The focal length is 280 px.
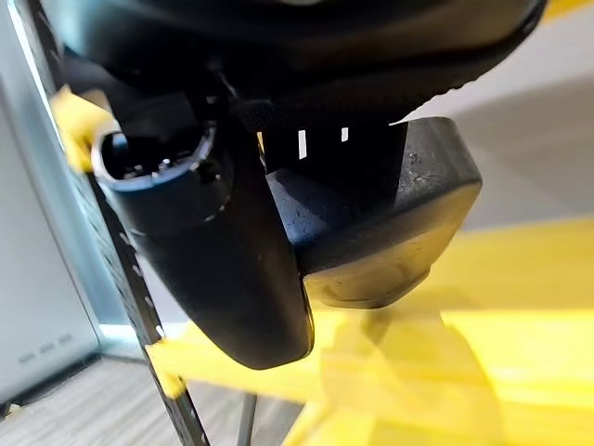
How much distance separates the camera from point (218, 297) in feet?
0.223

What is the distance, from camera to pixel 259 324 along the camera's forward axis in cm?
7.5

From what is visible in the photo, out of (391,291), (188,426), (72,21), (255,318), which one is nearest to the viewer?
(72,21)

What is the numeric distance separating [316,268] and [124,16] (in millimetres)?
67

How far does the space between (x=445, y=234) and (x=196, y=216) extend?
0.074 metres

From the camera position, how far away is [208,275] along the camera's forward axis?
2.52 inches

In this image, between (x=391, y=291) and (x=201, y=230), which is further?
(x=391, y=291)

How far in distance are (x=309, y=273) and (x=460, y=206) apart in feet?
0.154

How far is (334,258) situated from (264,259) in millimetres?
22

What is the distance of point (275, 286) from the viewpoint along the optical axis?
0.234 ft

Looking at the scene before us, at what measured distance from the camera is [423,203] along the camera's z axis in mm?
72

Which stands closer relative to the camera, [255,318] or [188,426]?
[255,318]

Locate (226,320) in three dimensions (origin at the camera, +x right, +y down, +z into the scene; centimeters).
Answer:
(-1.8, 2.3, 7.3)

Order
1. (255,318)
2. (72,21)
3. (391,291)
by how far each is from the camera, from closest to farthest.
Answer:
(72,21)
(255,318)
(391,291)

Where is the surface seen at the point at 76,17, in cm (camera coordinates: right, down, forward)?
(-3.3, -3.2, 4.1)

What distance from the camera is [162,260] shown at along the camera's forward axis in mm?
60

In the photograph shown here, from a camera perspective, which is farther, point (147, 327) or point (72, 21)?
point (147, 327)

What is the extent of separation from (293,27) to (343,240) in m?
0.050

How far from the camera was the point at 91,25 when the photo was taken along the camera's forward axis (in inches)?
1.60

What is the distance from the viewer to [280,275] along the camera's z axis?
0.072 m

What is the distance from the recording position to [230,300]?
2.73 inches

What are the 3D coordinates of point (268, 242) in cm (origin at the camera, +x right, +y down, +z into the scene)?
(-0.6, 0.3, 6.7)
